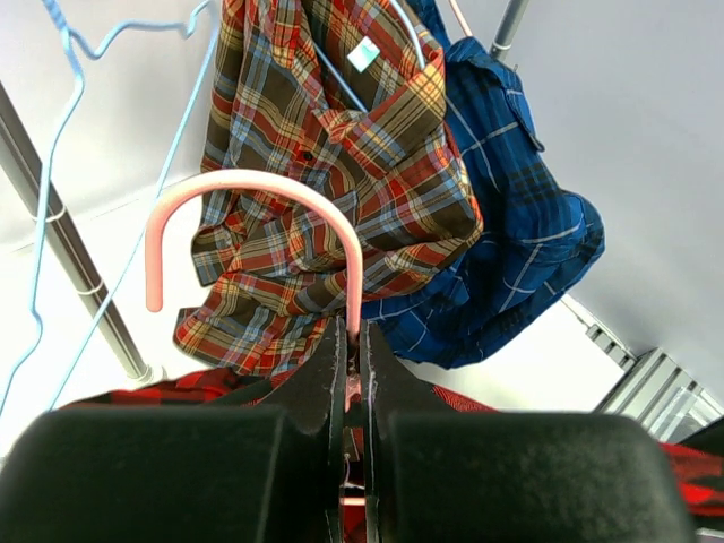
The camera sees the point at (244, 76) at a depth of 0.512m.
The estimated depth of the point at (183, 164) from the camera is 0.758m.
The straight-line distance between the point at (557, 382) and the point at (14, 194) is 0.835m.
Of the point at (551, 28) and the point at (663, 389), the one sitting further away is the point at (663, 389).
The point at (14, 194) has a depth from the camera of 0.598m.
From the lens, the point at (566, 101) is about 0.643m away.
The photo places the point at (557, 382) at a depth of 0.686m.
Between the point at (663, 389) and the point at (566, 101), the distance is 0.483m.
